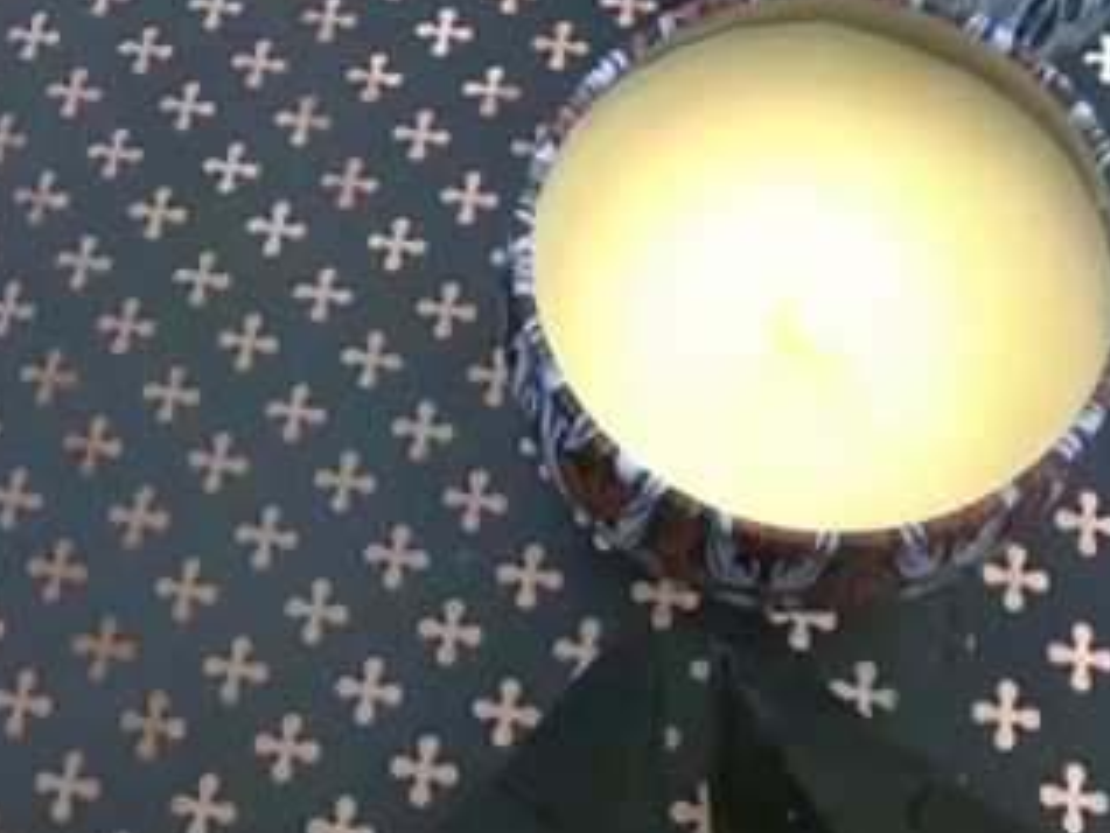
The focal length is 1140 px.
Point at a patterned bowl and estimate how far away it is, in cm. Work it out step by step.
Position in the image: (751, 565)
Endpoints: (529, 171), (1105, 417)
Size in the image = sqrt((1105 - 529)^2 + (417 - 171)^2) = 626 px
Actual size ≈ 5.7 cm
Distance from the camera = focal length * actual size / size in the image = 1140 * 5.7 / 626 = 10.4 cm
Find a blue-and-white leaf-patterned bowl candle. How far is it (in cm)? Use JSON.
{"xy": [821, 264], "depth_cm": 10.7}
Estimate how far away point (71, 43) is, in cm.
15.5
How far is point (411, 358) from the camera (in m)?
0.142
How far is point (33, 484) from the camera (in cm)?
13.9
